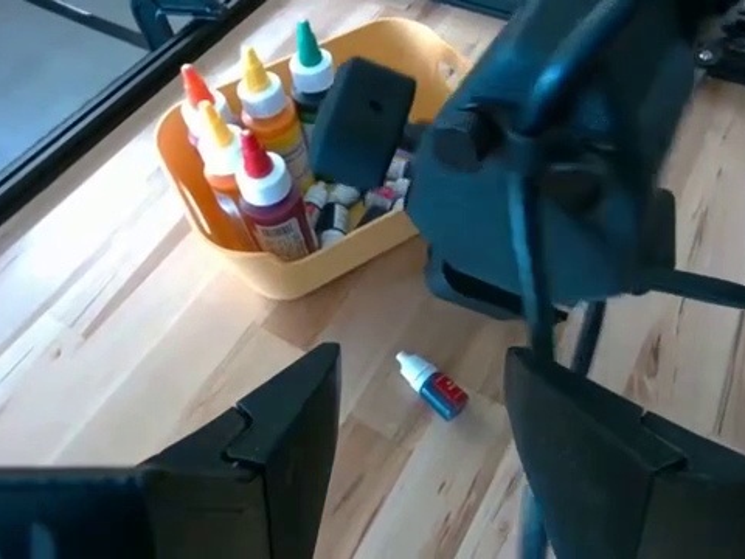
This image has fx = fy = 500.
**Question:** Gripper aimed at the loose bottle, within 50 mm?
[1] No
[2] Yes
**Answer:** [1] No

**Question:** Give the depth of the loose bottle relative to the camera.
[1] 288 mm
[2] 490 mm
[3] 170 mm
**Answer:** [1] 288 mm

